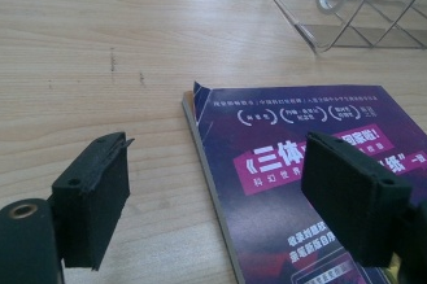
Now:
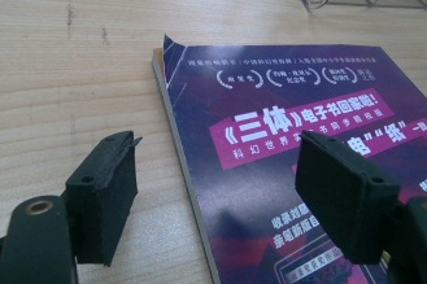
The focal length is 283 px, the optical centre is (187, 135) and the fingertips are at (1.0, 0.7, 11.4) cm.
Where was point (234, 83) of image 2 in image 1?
[252, 121]
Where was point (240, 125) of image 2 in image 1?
[259, 157]
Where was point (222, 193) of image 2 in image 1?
[245, 215]
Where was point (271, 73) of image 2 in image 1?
[284, 111]
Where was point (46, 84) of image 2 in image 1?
[96, 122]
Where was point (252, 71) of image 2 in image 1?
[267, 110]
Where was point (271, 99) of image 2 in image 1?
[285, 134]
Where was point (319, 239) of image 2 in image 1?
[329, 256]
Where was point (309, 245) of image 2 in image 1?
[320, 261]
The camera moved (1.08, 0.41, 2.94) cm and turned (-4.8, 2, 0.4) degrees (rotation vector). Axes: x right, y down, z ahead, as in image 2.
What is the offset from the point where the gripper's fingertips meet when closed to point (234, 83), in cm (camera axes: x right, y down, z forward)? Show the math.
In image 1: (252, 121)
Lens distortion: small
Without the rotation = (252, 121) rotated by (4.8, -2, -0.4) degrees = (242, 97)
Disparity in y = 97 - 83 = 14 px
Pixels from centre = 97 - 135 = -38 px
Depth = (focal length * move down - pixels from centre * move ahead) / disparity = (283 * 0.41 - (-38) * 2.94) / 14 = (116.03 - (-111.72)) / 14 = 227.75 / 14 = 16.3 cm
Right of the camera = (x - centre x) * depth / focal length = (234 - 187) * 16.3 / 283 = 2.7 cm
Down from the camera = (y - centre y) * depth / focal length = (83 - 135) * 16.3 / 283 = -3.0 cm
Offset = (right, down, depth) - fingertips = (2.7, -3.0, 16.3) - (1.0, 0.7, 11.4) = (1.7, -3.7, 4.9) cm
Between the fingers? no
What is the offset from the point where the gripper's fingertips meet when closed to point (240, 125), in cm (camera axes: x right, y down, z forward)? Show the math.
In image 1: (259, 157)
Lens distortion: small
Without the rotation = (259, 157) rotated by (4.8, -2, -0.4) degrees = (248, 133)
Disparity in x = 248 - 240 = 8 px, too small to triangulate
Estimated depth: about 14.9 cm
Right of the camera = (x - centre x) * depth / focal length = (240 - 187) * 14.9 / 283 = 2.8 cm
Down from the camera = (y - centre y) * depth / focal length = (125 - 135) * 14.9 / 283 = -0.5 cm
Offset = (right, down, depth) - fingertips = (2.8, -0.5, 14.9) - (1.0, 0.7, 11.4) = (1.8, -1.2, 3.5) cm
Between the fingers? no
